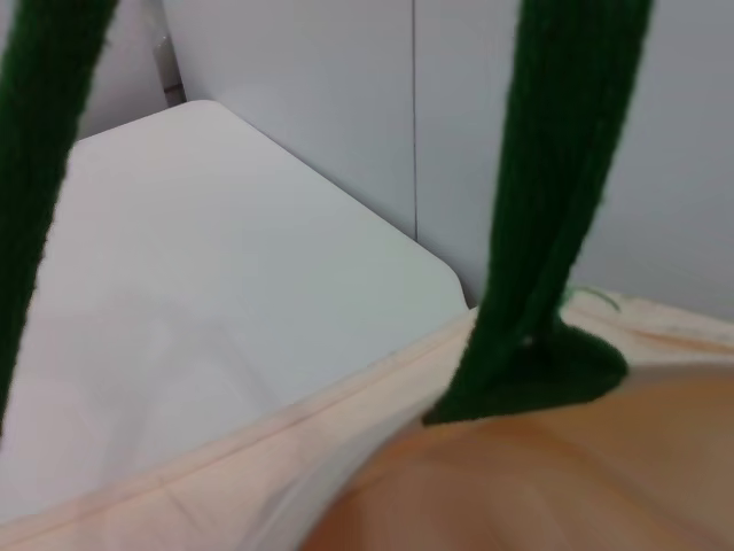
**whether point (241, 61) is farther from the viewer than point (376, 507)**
Yes.

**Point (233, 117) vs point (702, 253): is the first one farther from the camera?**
Yes.

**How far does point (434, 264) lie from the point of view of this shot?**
The distance between the lens and point (434, 264) is 0.492 m.

